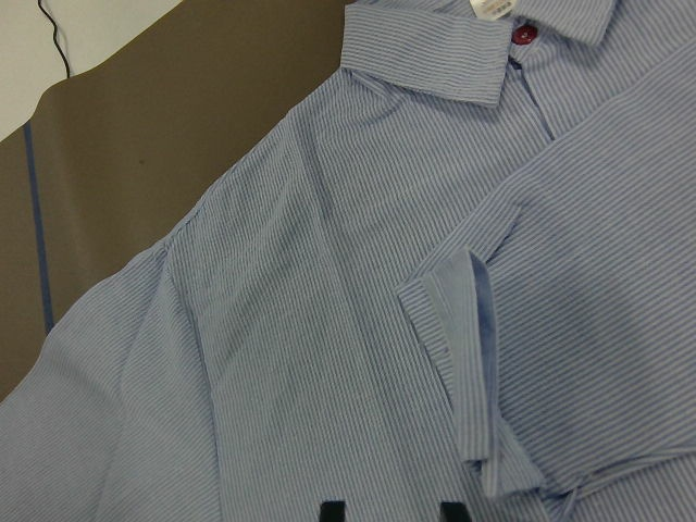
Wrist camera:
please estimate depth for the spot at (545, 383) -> Looks like 9.1 in.
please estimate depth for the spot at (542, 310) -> Looks like 9.5 in.
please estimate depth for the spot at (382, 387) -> Looks like 10.5 in.
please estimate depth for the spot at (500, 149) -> Looks like 10.6 in.
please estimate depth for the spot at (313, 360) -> Looks like 11.5 in.
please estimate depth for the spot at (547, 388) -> Looks like 9.1 in.
